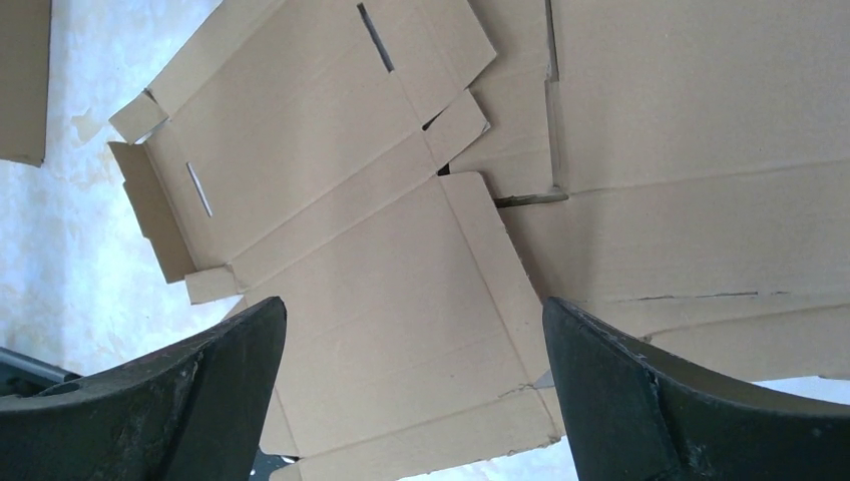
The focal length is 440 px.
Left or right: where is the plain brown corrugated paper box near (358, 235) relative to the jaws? left
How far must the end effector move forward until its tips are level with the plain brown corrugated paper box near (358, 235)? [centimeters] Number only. 12
